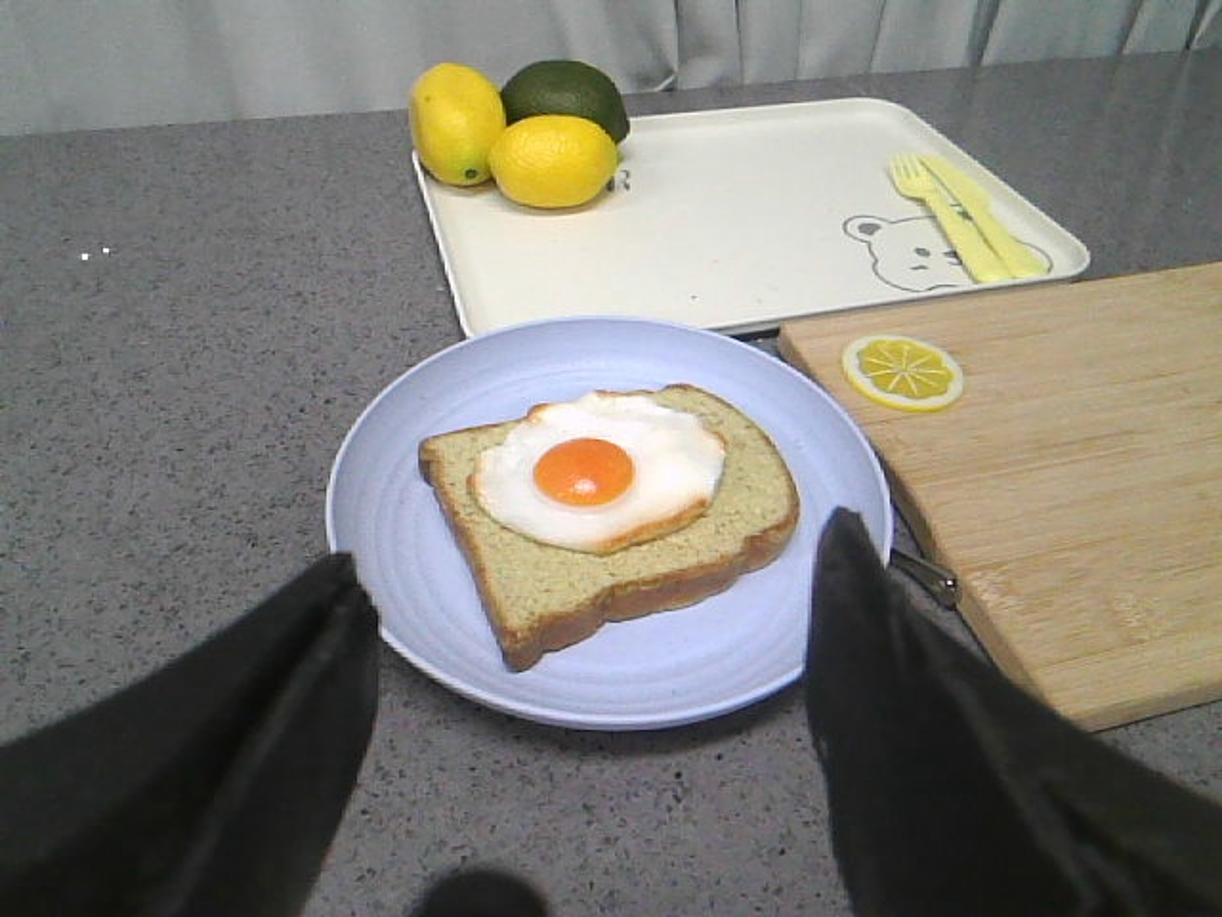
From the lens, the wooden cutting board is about 406 millimetres away.
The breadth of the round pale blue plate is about 217 millimetres.
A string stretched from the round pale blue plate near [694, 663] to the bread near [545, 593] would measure 61 millimetres.
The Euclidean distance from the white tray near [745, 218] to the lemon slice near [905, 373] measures 193 millimetres.
